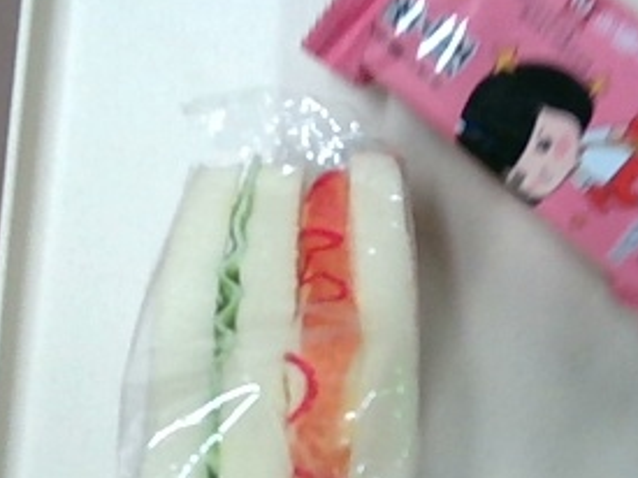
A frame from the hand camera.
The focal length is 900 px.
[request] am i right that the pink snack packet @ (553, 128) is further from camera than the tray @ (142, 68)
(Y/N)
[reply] N
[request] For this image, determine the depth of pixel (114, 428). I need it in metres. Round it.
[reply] It's roughly 0.27 m from the lens.
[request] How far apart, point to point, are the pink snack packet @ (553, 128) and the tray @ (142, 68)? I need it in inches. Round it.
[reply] Straight line: 5 in.
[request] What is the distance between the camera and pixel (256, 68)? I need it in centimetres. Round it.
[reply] Its depth is about 26 cm.
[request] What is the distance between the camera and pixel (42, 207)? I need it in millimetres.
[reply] Approximately 273 mm.
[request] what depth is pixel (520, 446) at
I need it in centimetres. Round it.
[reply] The depth is 26 cm.
